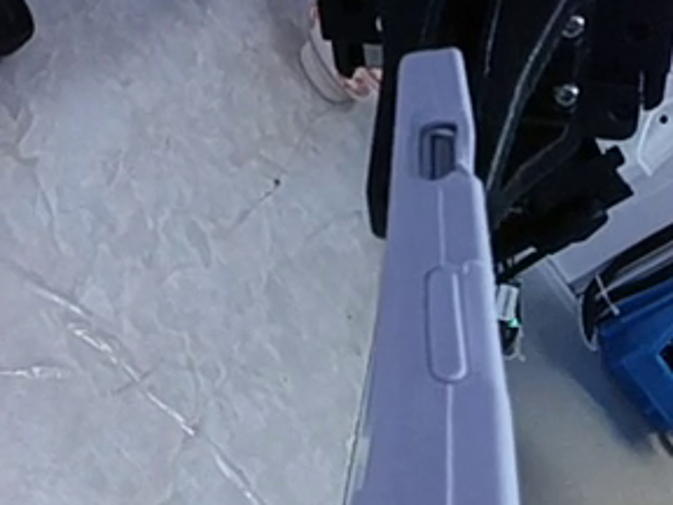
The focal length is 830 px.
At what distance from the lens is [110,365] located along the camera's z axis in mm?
299

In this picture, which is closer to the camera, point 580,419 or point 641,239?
point 580,419

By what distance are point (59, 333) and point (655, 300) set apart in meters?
0.69

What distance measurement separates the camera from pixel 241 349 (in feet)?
1.21

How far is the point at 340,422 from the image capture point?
1.324ft

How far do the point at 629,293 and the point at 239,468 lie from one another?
0.62 meters

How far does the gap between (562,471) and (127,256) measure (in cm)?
39.9

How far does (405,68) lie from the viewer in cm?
14.0

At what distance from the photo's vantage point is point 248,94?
484 millimetres

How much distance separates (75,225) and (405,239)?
249 millimetres

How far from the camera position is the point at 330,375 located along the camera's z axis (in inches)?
16.51

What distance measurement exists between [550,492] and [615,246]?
13.65 inches

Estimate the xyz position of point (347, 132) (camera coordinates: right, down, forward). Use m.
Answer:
(0.007, -0.085, 0.583)

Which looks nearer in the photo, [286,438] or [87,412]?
[87,412]

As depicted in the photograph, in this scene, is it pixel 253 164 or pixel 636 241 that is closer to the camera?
pixel 253 164

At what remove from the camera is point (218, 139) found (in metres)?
0.43

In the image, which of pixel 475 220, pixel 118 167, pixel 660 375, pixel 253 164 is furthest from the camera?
pixel 660 375

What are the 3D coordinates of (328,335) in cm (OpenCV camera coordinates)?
(-0.4, 4.4, 43.5)

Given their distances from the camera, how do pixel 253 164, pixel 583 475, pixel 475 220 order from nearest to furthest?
pixel 475 220
pixel 253 164
pixel 583 475

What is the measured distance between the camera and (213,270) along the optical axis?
38.0cm

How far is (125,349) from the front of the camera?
30.9 cm

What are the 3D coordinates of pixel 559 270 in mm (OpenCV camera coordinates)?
(232, 21, 843)

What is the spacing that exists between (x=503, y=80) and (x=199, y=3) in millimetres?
358
